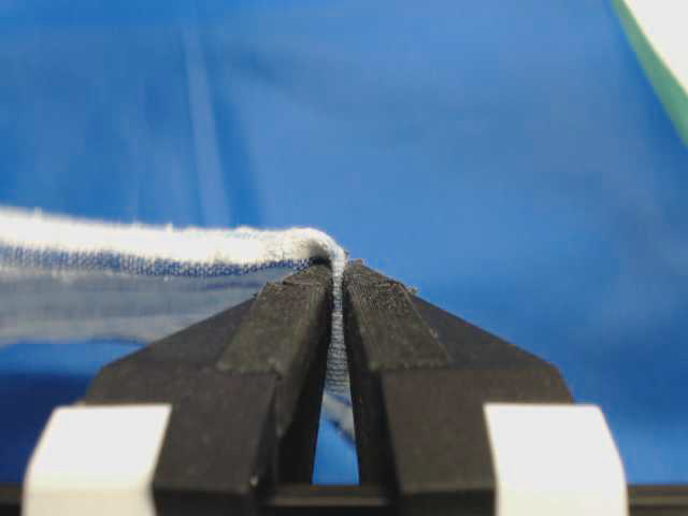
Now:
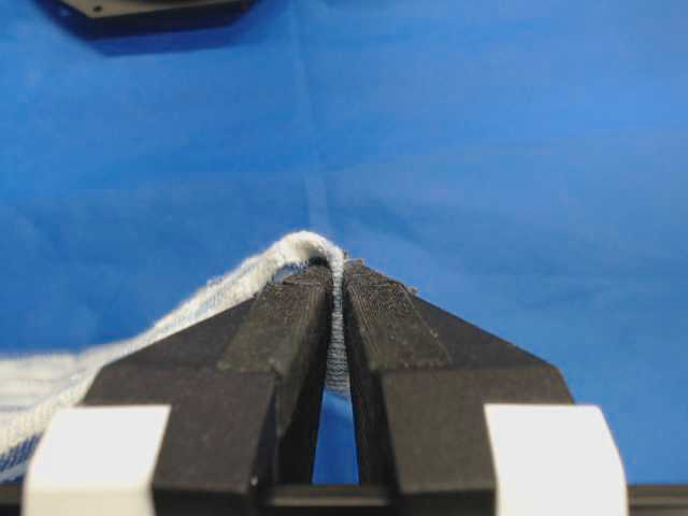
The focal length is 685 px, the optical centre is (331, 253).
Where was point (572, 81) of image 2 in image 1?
out of view
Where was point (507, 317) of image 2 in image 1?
[349, 158]
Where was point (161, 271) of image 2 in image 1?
[55, 119]
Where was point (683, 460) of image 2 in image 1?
[476, 263]
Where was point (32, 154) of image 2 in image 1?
out of view
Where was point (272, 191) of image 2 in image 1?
[155, 55]
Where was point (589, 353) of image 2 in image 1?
[412, 185]
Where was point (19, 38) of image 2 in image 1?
out of view
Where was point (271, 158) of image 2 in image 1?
[155, 27]
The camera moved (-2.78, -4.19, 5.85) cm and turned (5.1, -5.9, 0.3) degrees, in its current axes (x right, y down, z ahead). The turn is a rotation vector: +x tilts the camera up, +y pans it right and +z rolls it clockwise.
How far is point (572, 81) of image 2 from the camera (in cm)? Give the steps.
In image 1: out of view, so can't triangulate
Depth ≈ 33.6 cm
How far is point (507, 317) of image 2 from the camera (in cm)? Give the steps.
In image 1: (349, 158)
Lens distortion: small
With the camera's turn undone = (349, 158) rotated by (-5.1, 5.9, -0.3) degrees = (419, 219)
Disparity in y = 219 - 317 = -98 px
Pixels from centre = 219 - 253 = -34 px
Depth = (focal length · move down - pixels from centre · move ahead) / disparity = (685 · (-4.19) - (-34) · 5.85) / (-98) = (-2870.15 - (-198.9)) / (-98) = -2671.25 / (-98) = 27.3 cm
